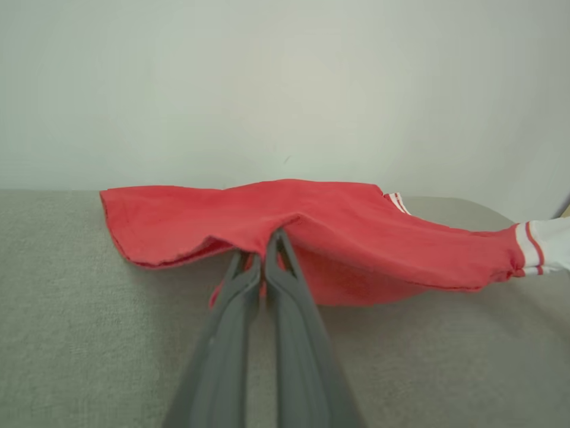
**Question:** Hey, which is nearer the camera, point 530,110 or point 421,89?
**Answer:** point 421,89

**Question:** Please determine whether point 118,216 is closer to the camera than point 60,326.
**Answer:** No

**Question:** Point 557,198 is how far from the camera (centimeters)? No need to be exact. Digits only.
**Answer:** 103

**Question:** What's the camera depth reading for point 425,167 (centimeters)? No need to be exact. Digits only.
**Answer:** 78

